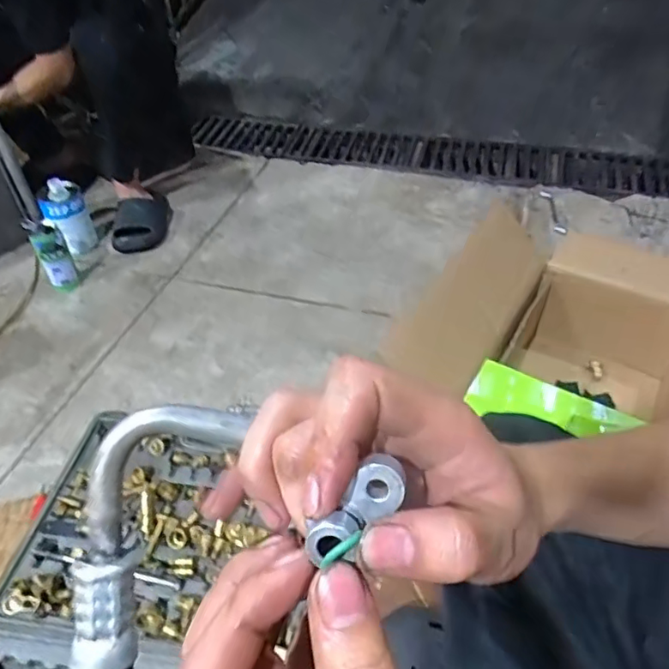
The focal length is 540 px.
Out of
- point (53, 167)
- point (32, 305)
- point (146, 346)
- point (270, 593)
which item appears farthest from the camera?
point (53, 167)

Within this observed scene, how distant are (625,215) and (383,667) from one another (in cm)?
156.7

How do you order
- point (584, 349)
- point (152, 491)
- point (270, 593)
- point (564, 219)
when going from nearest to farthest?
point (270, 593)
point (152, 491)
point (584, 349)
point (564, 219)

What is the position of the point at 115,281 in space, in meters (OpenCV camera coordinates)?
(-0.531, -0.128, 1.318)

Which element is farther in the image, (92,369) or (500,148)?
(500,148)

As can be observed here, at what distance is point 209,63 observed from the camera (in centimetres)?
254.1

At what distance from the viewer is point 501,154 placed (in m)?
1.752

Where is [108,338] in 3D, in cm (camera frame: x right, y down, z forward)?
(-48.3, 0.8, 116.3)

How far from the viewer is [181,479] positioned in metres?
0.857

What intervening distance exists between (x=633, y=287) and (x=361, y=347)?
0.514 meters

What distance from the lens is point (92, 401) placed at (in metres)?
1.027

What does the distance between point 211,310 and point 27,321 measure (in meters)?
0.419

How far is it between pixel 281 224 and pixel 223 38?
146.3 centimetres

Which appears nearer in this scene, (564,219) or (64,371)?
(64,371)

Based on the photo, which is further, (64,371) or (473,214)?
(473,214)

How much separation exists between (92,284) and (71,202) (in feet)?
0.710

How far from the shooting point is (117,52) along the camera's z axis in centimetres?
143.6

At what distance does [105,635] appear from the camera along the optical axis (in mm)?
191

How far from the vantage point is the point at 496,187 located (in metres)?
1.581

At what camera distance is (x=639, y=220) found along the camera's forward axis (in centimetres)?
144.6

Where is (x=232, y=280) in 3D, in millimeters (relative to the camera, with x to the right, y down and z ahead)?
(-240, -129, 1286)

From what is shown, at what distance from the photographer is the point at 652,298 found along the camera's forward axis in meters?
0.972

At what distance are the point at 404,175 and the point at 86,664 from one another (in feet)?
5.361
